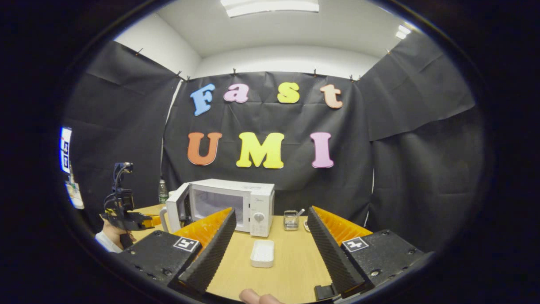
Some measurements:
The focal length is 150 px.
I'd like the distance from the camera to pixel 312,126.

It's about 1059 millimetres away.

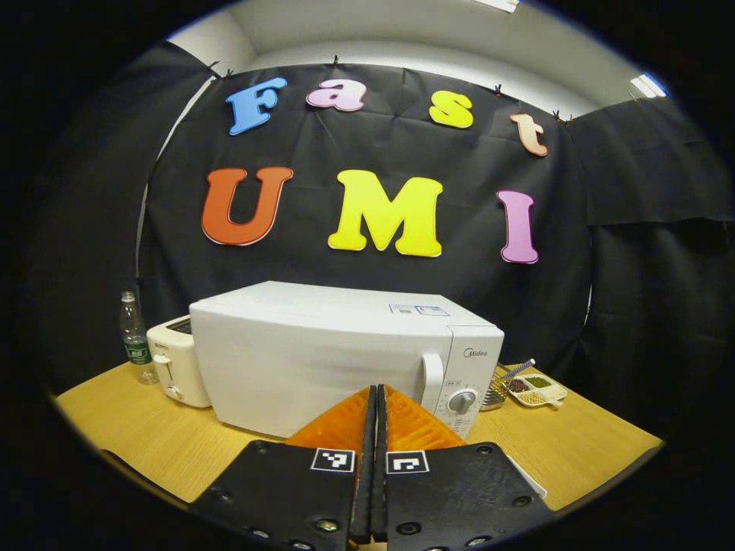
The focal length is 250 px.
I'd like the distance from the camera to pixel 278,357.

It's about 246 millimetres away.

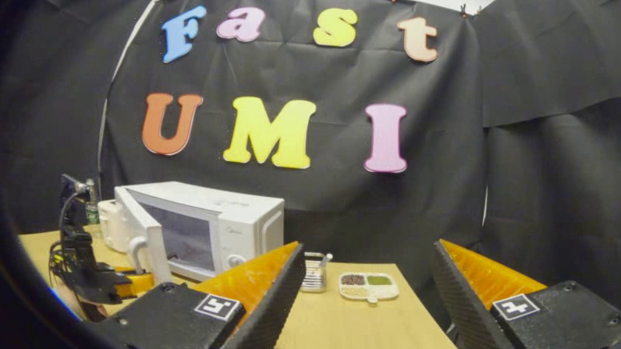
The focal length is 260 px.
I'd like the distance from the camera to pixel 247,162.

It's about 985 millimetres away.

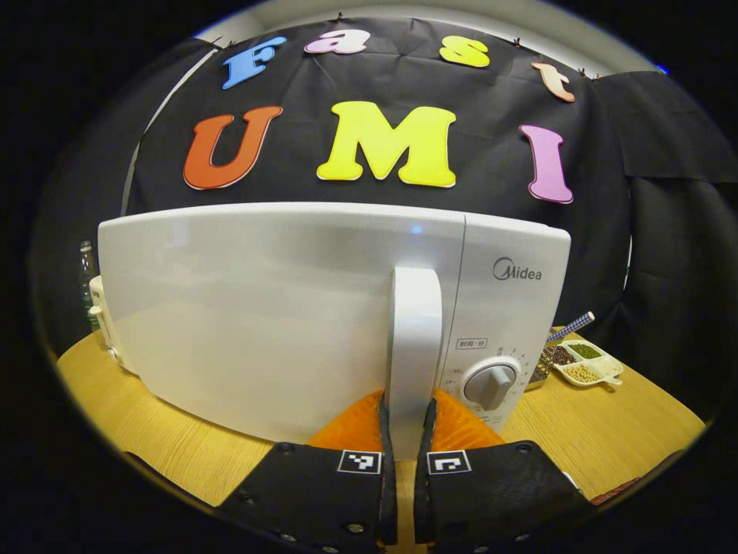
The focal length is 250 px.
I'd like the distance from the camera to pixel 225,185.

It's about 533 millimetres away.

